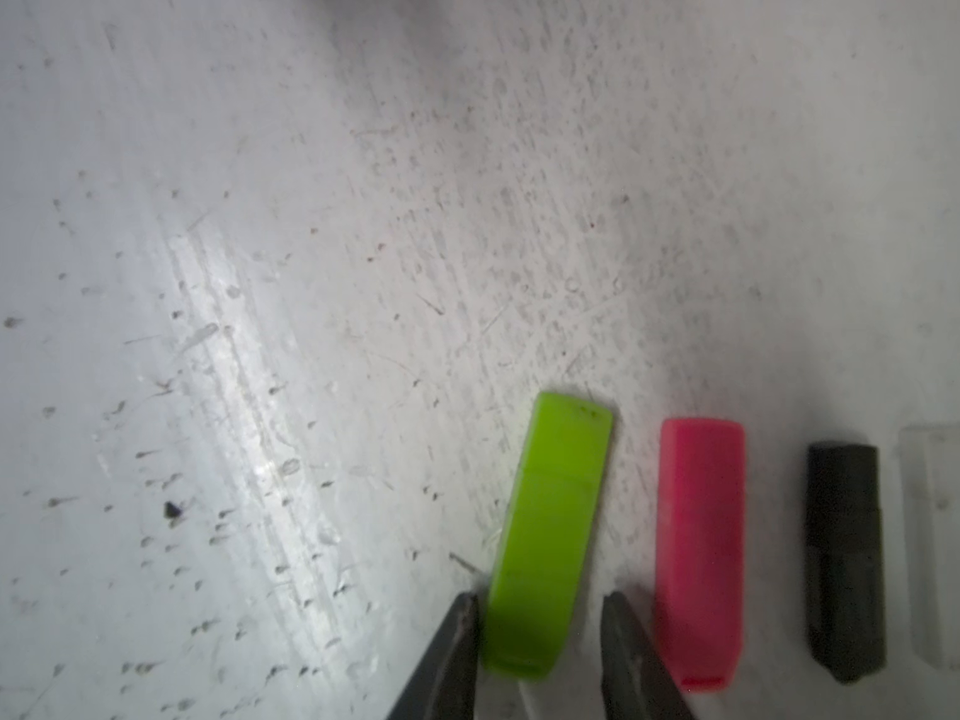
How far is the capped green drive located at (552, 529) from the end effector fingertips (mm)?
19 millimeters in a straight line.
